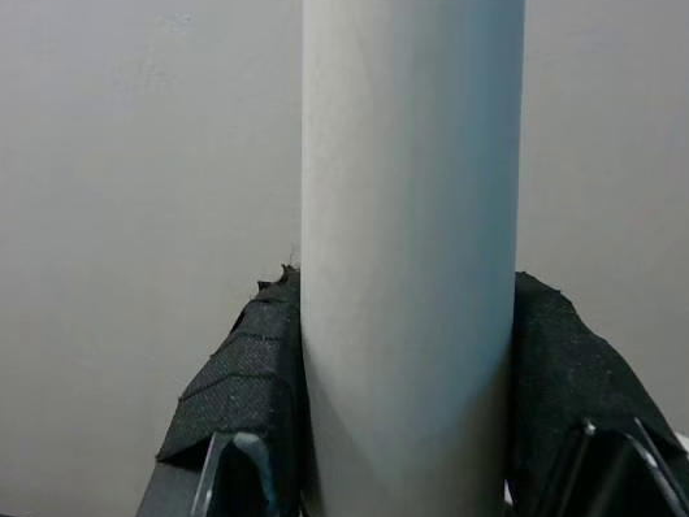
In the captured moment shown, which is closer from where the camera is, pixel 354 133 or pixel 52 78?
pixel 354 133

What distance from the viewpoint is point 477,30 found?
0.066m

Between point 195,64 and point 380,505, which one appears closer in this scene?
point 380,505

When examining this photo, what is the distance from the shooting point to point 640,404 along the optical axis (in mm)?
63

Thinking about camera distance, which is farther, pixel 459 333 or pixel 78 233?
pixel 78 233

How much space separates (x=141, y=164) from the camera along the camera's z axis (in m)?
0.395

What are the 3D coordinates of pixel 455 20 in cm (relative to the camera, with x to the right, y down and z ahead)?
(1.4, -2.9, 6.5)

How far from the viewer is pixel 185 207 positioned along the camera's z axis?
0.402 meters

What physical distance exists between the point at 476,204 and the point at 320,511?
4.9 cm

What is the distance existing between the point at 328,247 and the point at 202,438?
2.8 cm

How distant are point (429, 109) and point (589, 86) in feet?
1.232

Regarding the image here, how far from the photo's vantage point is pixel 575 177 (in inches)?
15.76

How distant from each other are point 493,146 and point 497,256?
0.049ft

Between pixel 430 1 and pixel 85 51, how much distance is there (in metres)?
0.381

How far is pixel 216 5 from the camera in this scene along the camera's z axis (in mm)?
365

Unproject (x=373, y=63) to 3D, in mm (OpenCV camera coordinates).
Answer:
(4, -24, 66)

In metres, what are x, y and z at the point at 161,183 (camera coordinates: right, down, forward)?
(-0.135, -0.055, 0.398)

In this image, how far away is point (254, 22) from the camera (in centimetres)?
36.8

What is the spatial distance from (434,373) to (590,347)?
0.021 m

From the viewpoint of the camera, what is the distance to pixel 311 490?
3.13 inches

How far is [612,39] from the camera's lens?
376 mm
